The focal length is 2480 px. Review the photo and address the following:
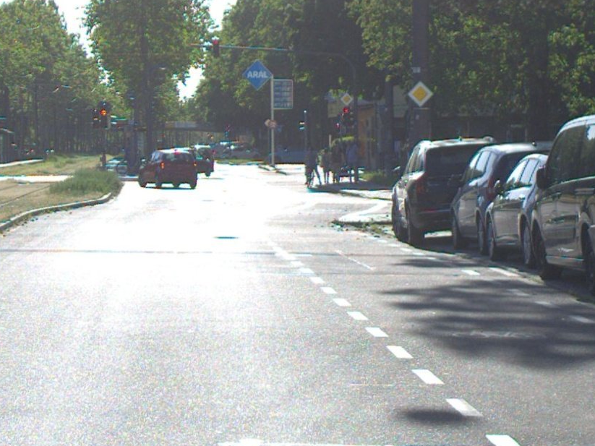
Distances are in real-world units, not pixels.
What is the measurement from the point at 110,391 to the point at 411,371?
9.01 ft

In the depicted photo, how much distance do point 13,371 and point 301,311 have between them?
6.86 meters

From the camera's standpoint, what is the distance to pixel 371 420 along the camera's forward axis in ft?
48.3

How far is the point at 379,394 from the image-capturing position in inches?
643

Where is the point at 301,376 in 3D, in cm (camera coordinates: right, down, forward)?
(2, 106, 1728)

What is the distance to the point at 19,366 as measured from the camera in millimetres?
17806

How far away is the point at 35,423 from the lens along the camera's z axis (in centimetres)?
1421

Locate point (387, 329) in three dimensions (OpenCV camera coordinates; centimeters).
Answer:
(79, 93, 2169)

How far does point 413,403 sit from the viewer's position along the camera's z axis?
1579 centimetres

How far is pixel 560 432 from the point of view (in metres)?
14.4

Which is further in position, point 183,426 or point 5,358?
point 5,358

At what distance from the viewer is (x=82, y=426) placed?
14.3 meters

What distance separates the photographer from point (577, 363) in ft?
61.8

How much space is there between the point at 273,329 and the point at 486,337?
1.85 meters

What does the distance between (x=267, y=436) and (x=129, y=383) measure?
2916 mm

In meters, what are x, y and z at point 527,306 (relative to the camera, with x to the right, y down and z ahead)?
(2.31, 0.84, 25.11)

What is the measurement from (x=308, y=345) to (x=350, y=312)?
4.26m

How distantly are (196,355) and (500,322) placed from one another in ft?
15.7

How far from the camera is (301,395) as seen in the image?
1604 cm
